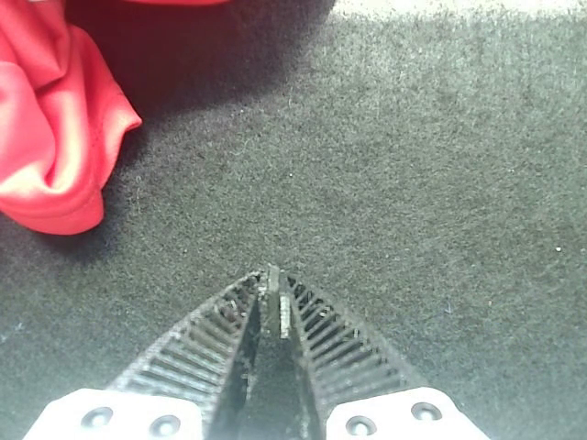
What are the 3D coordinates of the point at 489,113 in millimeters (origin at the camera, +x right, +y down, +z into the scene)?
(69, -40, 155)

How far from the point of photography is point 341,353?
0.314 feet

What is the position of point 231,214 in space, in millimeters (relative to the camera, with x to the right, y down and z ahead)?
(-27, -2, 157)

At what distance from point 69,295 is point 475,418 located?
15.4 centimetres

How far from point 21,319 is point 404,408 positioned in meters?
0.149

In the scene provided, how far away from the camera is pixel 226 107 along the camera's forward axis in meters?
0.163

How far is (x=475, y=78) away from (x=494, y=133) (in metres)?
0.022

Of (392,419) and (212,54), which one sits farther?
(212,54)

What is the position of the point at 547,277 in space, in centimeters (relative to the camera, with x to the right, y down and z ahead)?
(8.7, 2.0, 14.8)

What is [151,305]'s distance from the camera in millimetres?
155

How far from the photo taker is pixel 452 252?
15.1 centimetres

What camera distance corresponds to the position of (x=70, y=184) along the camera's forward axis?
14.1 cm

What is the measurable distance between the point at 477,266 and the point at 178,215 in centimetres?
11.3

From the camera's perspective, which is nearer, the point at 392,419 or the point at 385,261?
the point at 392,419

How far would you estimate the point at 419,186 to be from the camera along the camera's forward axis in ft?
0.506

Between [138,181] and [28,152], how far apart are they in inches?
1.43

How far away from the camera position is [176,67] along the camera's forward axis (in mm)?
166

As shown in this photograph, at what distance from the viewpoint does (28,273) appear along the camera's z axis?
15.9cm

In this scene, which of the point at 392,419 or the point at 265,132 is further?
the point at 265,132

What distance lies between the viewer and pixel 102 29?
0.171m

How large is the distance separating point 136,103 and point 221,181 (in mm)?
48
